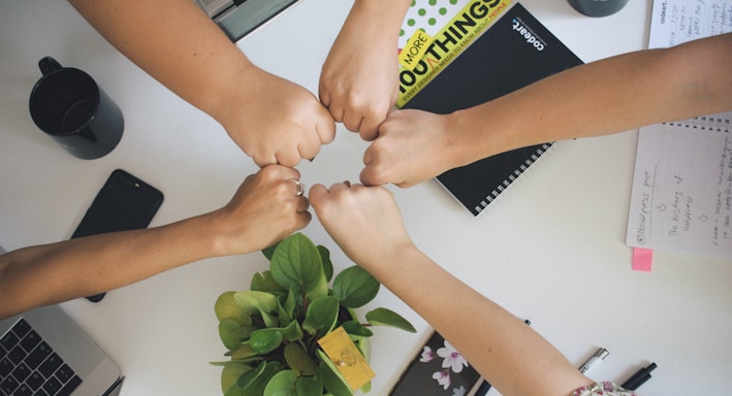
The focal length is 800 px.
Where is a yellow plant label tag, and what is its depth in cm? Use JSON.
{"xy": [347, 358], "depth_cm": 72.4}
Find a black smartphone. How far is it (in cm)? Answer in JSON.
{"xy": [120, 208], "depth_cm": 89.2}
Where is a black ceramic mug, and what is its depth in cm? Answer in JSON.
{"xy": [75, 111], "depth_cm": 88.6}
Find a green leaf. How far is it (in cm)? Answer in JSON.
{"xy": [297, 264], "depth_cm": 73.4}
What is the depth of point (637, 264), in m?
0.849
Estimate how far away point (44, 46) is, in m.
0.926
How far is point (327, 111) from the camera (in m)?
0.846
